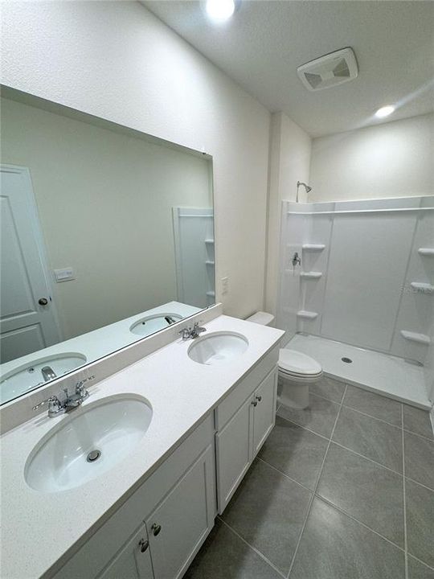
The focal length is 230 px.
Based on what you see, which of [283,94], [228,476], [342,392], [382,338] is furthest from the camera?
[382,338]

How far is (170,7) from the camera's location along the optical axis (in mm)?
1062

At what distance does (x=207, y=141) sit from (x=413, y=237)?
88.0 inches

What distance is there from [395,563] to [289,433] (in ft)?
2.46

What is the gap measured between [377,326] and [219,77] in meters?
2.82

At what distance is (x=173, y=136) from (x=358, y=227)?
223cm

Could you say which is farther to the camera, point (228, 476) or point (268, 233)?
point (268, 233)

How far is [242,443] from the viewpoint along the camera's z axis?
124 cm

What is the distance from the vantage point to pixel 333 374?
2.32 m

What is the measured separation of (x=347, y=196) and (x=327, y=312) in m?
1.41

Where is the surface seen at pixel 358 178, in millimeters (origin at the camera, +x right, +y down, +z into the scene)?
(1596, -1250, 2592)

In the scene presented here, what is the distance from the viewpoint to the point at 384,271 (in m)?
2.49

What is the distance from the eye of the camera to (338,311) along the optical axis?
9.37 ft

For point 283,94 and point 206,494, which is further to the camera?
point 283,94

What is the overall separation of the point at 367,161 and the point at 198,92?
2.09 m

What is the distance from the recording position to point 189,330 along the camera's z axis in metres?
1.45

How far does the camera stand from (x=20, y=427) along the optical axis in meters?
0.80

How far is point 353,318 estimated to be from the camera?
277 centimetres

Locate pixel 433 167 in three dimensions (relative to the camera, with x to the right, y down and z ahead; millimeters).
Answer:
(2083, -1171, 2203)

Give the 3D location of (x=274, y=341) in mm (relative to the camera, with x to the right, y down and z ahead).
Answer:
(347, 313, 1384)

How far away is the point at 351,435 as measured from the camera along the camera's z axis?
1698 mm

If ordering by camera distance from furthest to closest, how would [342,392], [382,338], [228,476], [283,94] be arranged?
[382,338], [342,392], [283,94], [228,476]

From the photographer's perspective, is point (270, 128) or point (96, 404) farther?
point (270, 128)
